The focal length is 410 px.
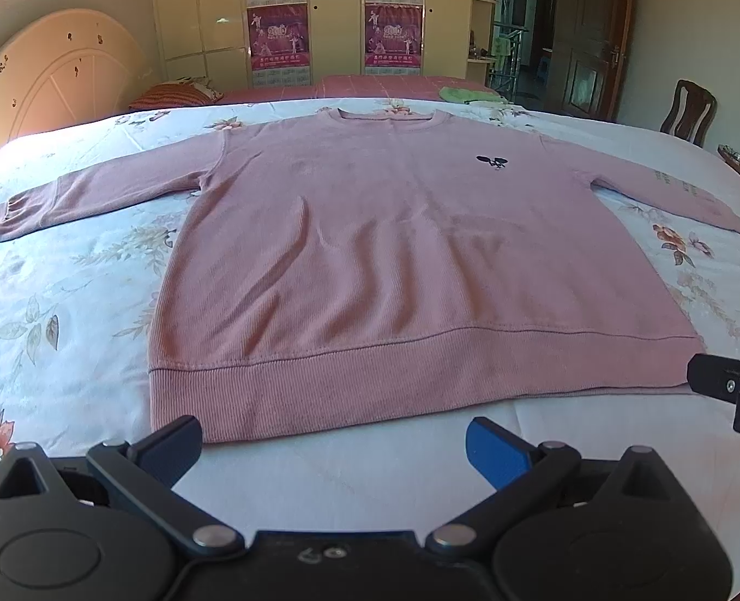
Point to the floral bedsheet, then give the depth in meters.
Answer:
(45, 302), 0.292 meters

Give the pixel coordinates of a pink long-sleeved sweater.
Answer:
(389, 259)

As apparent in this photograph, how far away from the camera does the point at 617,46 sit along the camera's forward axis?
221.6cm

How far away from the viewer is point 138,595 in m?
0.039

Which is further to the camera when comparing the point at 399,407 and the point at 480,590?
the point at 399,407

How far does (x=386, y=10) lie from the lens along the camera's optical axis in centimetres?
216.1

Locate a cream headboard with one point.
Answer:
[45, 79]

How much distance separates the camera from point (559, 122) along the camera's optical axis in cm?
71.1

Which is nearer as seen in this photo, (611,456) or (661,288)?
(611,456)

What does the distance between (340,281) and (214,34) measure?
102.77 inches

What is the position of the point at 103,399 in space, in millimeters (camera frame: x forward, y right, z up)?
(226, -179, -65)

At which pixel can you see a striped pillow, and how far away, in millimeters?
[178,96], 1592 millimeters

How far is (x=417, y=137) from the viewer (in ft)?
1.885

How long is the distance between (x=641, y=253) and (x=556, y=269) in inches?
5.49

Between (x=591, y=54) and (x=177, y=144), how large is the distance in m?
3.426

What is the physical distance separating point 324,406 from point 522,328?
15.4 cm

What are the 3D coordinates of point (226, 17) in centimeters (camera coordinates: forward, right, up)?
(200.7, -85.7, 181.3)

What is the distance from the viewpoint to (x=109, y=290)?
306 mm

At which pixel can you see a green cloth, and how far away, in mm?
[467,95], 1716 mm

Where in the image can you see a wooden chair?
(687,112)

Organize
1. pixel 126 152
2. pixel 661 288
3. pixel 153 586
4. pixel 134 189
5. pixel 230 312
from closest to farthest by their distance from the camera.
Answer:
1. pixel 153 586
2. pixel 230 312
3. pixel 661 288
4. pixel 134 189
5. pixel 126 152

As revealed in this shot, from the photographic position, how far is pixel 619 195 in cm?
49.8

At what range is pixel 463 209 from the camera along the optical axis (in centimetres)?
41.0
